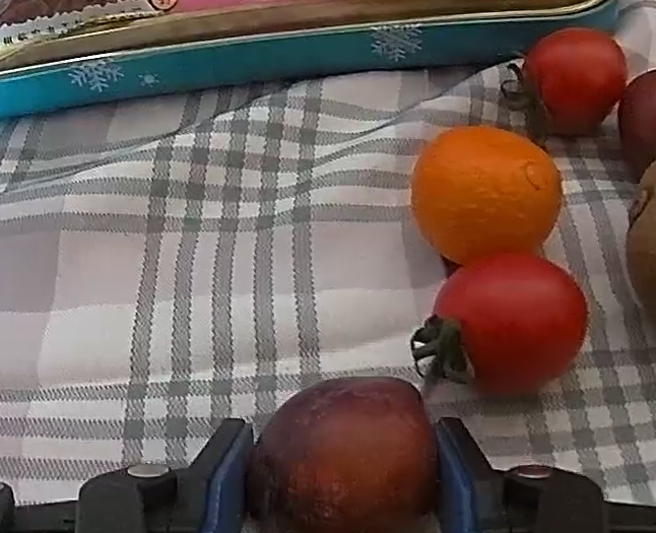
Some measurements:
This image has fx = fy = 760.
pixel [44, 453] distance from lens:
173 millimetres.
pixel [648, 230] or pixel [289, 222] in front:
Pixel [648, 230].
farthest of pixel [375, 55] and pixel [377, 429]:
Pixel [375, 55].
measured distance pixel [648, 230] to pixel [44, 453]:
157 millimetres.
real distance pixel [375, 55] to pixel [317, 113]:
30 millimetres.
